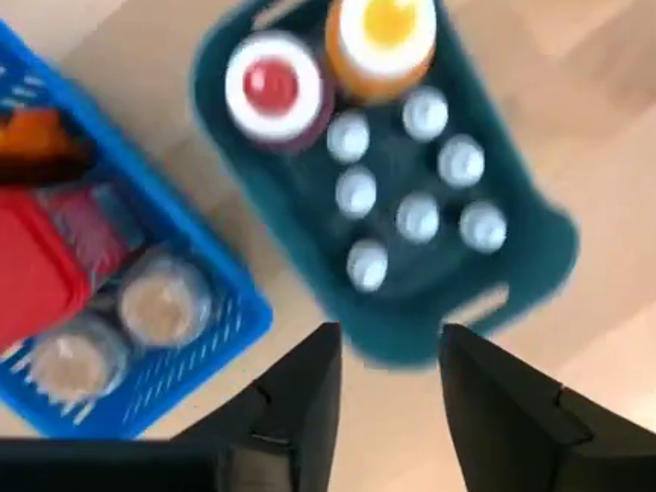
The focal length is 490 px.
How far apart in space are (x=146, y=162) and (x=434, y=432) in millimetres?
213

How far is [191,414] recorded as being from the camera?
10.75 inches

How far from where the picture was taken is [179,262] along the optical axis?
19.9 centimetres

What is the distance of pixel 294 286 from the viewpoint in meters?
0.256

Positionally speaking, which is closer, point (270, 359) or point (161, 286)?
point (161, 286)

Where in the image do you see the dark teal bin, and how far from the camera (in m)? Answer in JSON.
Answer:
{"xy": [520, 277], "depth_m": 0.207}

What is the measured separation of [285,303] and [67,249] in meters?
0.115

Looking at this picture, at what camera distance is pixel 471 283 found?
223mm

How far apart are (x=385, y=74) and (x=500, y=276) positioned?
112 millimetres

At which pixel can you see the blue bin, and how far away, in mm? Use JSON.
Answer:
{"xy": [203, 353], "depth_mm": 207}

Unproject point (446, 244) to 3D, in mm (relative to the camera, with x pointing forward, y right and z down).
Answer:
(230, 56, -1)

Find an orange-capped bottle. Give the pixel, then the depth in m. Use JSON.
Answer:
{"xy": [382, 18], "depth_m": 0.131}

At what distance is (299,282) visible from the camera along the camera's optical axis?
25.5 centimetres

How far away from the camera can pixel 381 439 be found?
10.98 inches

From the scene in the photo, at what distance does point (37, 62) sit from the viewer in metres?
0.175

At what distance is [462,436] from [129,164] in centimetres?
15.0

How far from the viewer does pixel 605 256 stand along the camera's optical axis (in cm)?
25.5

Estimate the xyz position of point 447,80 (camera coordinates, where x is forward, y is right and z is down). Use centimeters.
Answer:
(20.3, 5.0, -6.8)

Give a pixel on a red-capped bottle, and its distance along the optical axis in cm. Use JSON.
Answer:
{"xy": [271, 85], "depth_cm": 13.6}

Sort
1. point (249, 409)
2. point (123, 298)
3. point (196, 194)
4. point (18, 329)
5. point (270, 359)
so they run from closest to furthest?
point (249, 409)
point (18, 329)
point (123, 298)
point (196, 194)
point (270, 359)

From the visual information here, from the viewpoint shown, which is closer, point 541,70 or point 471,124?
point 471,124
